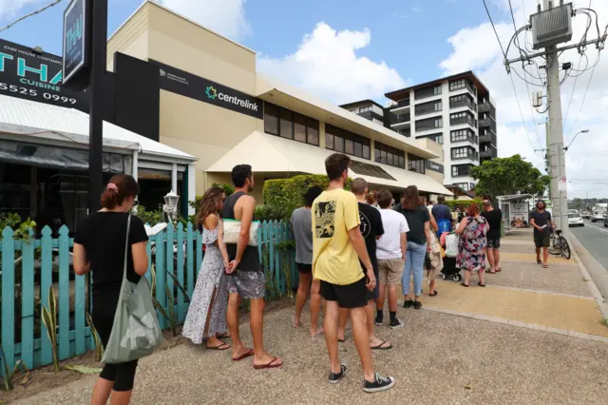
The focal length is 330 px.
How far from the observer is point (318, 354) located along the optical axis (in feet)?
10.9

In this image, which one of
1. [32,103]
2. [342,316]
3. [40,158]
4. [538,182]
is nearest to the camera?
[342,316]

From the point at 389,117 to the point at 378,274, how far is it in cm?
3350

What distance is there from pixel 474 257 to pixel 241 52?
12184 mm

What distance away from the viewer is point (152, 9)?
432 inches

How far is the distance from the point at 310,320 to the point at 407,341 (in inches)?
51.0

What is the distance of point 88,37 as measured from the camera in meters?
2.82

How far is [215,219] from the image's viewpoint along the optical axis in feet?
11.0

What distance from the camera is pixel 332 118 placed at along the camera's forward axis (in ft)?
58.4

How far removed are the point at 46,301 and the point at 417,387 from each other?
3.36m

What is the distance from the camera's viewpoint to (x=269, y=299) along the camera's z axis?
205 inches

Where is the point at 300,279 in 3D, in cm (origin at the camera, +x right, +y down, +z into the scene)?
(-4, 100, 426)

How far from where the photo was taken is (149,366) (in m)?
3.08

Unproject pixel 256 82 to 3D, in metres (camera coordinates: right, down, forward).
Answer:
(-2.07, -5.29, 14.46)

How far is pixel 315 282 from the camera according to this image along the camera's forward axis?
3.90m

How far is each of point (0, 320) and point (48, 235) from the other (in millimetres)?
860

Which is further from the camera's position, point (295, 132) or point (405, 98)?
point (405, 98)

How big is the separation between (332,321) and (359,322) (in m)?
0.24

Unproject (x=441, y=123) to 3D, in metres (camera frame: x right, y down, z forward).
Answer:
(23.02, -13.30, 55.12)

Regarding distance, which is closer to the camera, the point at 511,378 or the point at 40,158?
the point at 511,378

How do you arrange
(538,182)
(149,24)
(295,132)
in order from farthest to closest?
(538,182)
(295,132)
(149,24)

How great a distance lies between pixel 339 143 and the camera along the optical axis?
1969 cm

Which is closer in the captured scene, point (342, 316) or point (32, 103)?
point (342, 316)
